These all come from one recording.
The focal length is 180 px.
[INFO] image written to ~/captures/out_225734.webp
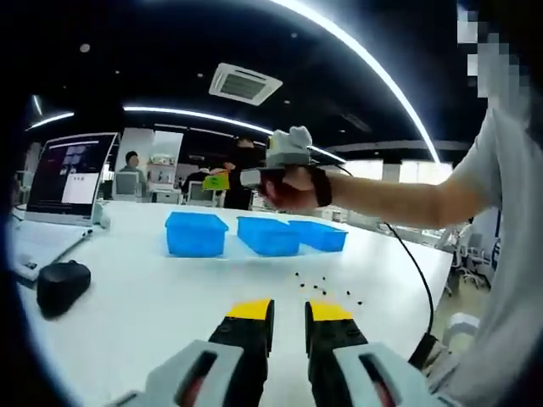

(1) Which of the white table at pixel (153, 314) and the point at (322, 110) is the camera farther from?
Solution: That would be the point at (322, 110).
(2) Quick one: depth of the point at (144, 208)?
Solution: Estimated at 2.1 ft.
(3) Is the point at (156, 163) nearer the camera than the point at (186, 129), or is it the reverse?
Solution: The nearer one is the point at (156, 163).
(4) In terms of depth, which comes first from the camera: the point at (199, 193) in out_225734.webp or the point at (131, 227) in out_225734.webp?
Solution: Pretty sure it's the point at (131, 227) in out_225734.webp.
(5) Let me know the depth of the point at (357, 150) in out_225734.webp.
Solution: I'd estimate 13.4 ft.
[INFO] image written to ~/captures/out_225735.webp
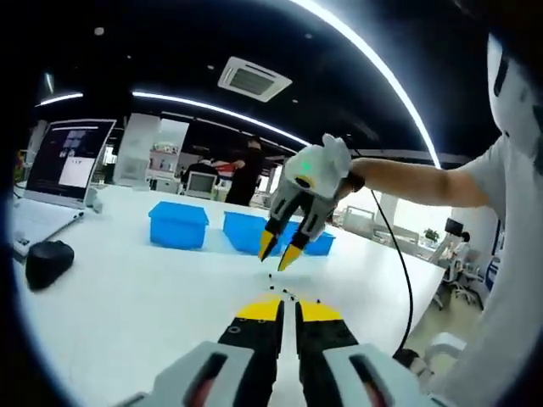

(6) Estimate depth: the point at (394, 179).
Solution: 0.9 ft, roughly.
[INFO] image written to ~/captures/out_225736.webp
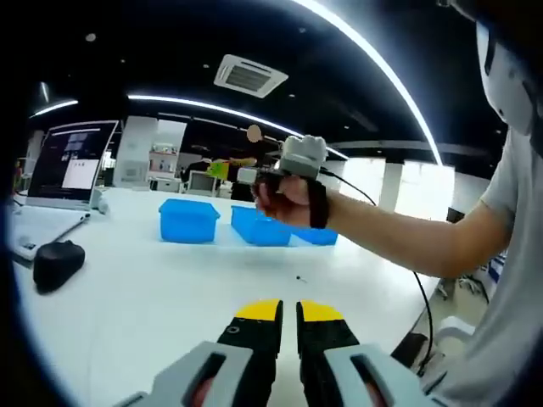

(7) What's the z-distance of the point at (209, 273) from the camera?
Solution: 0.7 ft from the camera.
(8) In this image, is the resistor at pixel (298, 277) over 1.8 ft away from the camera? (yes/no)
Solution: no
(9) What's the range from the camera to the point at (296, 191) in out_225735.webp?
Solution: I'd say 0.9 ft.
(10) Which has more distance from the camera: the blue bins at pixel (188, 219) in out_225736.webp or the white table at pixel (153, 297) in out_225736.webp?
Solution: It would be the blue bins.
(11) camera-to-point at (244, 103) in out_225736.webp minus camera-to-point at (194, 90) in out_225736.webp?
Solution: Roughly 2.1 ft farther from the camera.
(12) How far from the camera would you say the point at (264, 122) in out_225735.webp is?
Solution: Its depth is about 12.3 ft.
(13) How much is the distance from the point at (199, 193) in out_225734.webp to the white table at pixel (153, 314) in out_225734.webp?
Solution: Around 8.9 ft, point to point.
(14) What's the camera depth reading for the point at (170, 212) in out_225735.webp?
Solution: Maybe 1.3 ft.
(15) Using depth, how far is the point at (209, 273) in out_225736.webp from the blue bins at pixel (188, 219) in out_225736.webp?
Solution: 0.4 ft or so.
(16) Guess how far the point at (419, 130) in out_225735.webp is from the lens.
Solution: Somewhere near 6.4 ft.
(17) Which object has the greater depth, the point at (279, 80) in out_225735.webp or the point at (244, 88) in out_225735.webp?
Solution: I think the point at (244, 88) in out_225735.webp.
